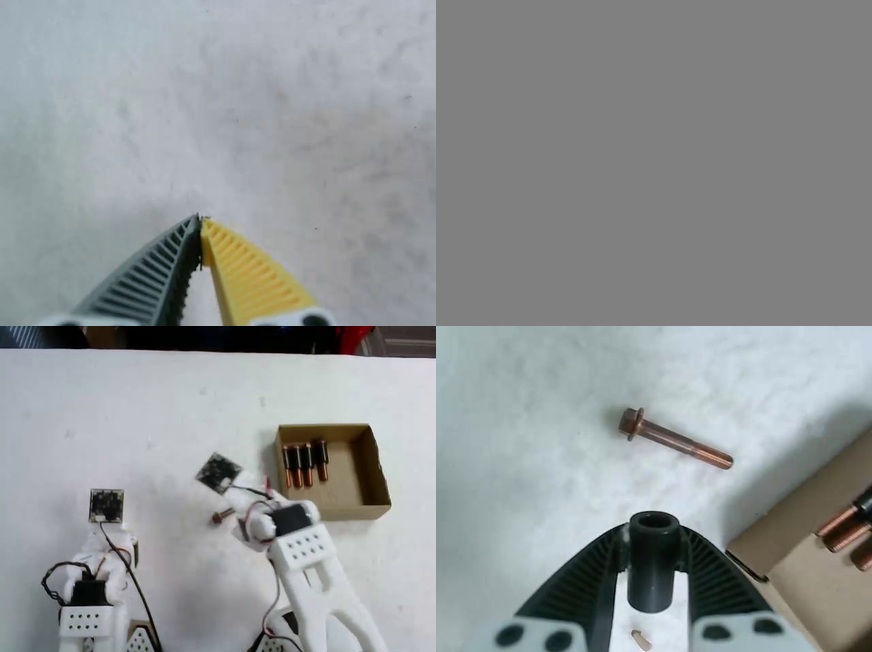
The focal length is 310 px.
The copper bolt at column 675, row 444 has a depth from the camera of 7.2 in.
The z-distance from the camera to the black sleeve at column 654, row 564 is 4.8 in.
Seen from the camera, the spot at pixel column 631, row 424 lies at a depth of 6.7 in.
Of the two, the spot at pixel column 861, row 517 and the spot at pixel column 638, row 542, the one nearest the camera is the spot at pixel column 638, row 542.
